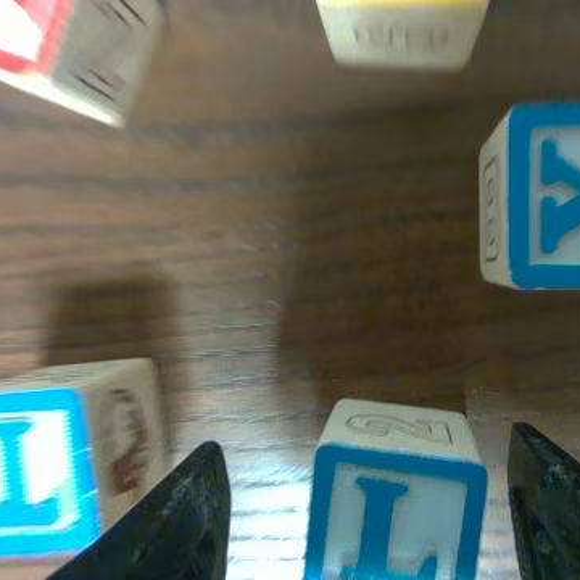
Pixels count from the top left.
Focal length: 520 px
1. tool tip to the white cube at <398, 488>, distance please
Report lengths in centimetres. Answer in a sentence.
Distance from the claw tips to the white cube at <398, 488> is estimated at 1.0 cm.
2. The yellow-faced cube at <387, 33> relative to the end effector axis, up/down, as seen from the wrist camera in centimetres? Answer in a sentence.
In the tool frame, the up-or-down offset from the tool line to the yellow-faced cube at <387, 33> is 7.4 cm up.
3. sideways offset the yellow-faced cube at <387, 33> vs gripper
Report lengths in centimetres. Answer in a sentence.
To line the gripper up with the yellow-faced cube at <387, 33>, it needs to move 0.7 cm right.
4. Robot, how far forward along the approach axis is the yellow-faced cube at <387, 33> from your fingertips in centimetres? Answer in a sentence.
Ignoring sideways offset, the yellow-faced cube at <387, 33> is ahead of the fingertips along the gripper's pointing direction by 3.8 cm.
